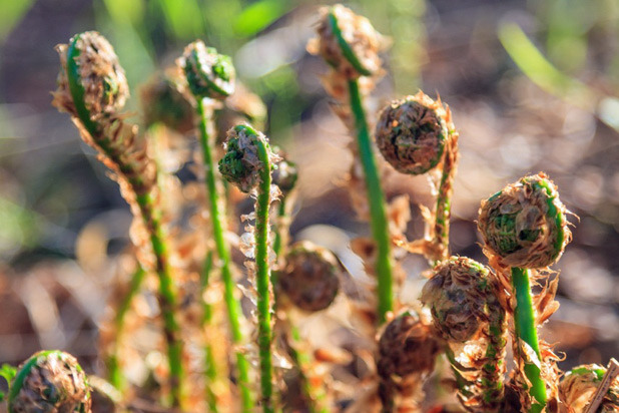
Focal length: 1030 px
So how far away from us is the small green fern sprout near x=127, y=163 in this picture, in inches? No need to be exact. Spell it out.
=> thirteen inches
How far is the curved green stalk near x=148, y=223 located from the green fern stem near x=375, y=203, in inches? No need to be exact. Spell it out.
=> three inches
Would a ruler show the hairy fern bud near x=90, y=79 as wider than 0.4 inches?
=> yep
